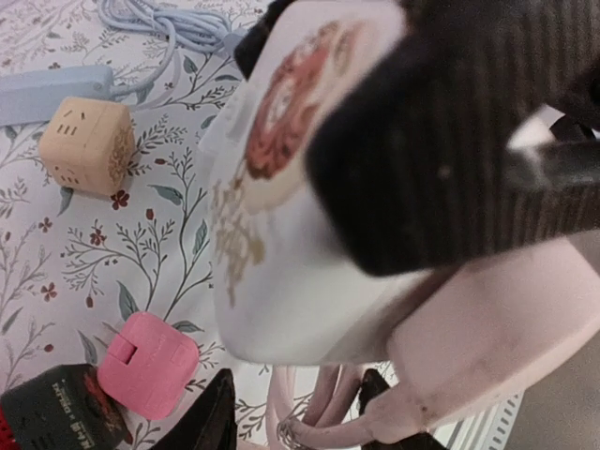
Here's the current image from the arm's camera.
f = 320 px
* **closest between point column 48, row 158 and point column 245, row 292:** point column 245, row 292
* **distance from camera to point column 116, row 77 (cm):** 27.3
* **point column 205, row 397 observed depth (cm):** 7.0
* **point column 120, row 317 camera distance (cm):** 19.8
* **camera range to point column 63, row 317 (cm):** 18.3
